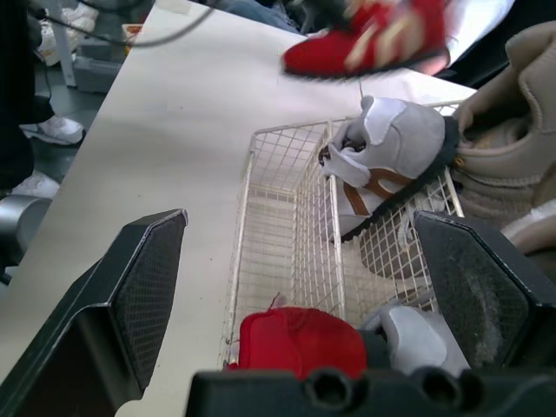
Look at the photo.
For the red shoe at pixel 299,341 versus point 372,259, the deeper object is point 372,259.
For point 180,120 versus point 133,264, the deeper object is point 180,120.
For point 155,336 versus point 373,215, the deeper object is point 373,215.
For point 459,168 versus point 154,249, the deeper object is point 459,168.
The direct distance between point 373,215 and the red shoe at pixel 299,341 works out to 17.1 cm.
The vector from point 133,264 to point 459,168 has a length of 22.6 cm.
